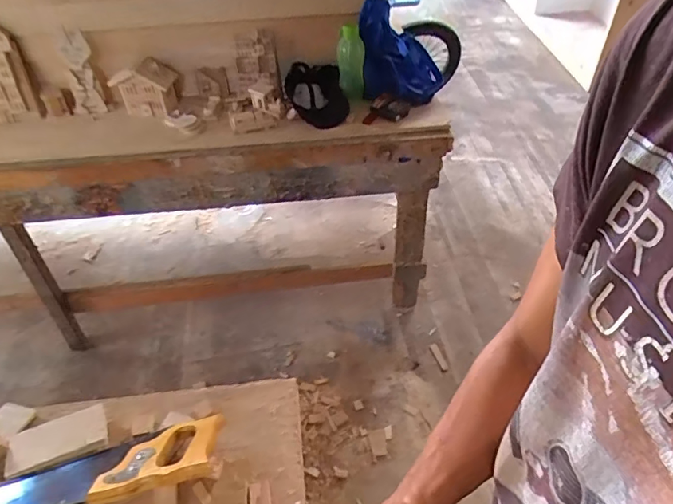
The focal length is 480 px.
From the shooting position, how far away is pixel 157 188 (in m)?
1.262

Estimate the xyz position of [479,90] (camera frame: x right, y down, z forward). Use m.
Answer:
(0.807, -0.911, 2.715)

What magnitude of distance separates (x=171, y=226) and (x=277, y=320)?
2.349 ft

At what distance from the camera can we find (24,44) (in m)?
1.182

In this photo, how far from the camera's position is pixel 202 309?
173.5cm

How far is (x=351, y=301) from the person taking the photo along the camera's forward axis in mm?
1800

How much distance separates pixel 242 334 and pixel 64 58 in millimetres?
967

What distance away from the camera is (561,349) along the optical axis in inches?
11.55

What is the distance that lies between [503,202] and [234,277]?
1.251 metres

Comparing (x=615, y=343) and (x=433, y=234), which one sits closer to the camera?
(x=615, y=343)

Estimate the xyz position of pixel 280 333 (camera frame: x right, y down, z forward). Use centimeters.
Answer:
(-19.6, 28.6, 168.3)

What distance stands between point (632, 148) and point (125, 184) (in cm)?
122.3

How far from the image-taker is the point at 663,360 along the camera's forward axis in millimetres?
224

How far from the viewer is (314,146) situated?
4.135 ft

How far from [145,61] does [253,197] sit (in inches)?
17.03

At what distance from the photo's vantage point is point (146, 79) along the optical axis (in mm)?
1229

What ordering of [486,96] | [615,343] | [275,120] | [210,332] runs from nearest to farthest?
[615,343]
[275,120]
[210,332]
[486,96]

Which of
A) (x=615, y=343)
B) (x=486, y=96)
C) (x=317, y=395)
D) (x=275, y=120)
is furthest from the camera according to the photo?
(x=486, y=96)

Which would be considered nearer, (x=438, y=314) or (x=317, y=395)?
(x=317, y=395)

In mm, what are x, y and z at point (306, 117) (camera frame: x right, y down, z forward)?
(-80, -357, 1280)

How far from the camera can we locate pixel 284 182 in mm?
1309

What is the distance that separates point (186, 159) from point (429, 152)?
621mm

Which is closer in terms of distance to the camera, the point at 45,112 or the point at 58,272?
the point at 45,112
